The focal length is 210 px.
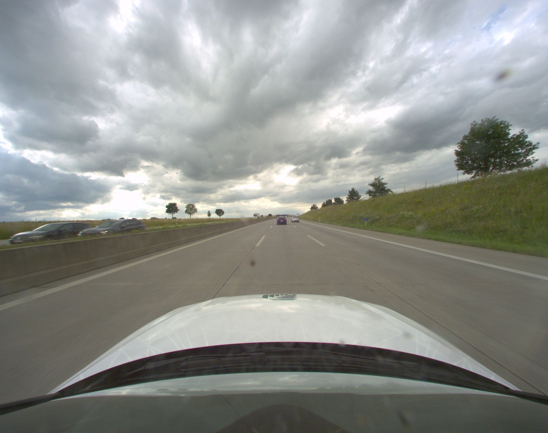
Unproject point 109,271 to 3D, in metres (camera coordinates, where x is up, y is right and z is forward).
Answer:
(-1.56, -4.75, 6.16)

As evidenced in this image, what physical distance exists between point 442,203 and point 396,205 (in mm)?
9567

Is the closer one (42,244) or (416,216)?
(42,244)

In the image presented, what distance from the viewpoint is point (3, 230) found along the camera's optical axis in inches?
866

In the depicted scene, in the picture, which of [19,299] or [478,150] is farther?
[478,150]

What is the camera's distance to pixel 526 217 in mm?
11901

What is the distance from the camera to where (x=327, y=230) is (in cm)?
2165

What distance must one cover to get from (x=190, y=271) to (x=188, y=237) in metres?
7.82

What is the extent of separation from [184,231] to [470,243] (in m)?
15.0

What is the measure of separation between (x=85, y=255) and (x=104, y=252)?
71cm

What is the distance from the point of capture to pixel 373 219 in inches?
1122

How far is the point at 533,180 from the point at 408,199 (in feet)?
40.4

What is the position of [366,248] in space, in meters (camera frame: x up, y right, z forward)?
(-1.41, 4.16, 9.42)

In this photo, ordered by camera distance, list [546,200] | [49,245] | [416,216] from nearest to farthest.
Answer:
1. [49,245]
2. [546,200]
3. [416,216]

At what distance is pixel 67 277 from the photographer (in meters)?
5.55

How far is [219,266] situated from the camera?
651cm

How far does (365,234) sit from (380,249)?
7.36 meters

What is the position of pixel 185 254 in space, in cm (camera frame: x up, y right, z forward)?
(-155, -364, 868)

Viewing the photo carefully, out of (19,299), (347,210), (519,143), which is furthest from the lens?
(347,210)

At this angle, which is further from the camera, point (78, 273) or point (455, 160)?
point (455, 160)

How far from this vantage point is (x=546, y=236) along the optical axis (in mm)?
9810

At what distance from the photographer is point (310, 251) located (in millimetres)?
8991

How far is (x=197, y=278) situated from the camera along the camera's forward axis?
529cm
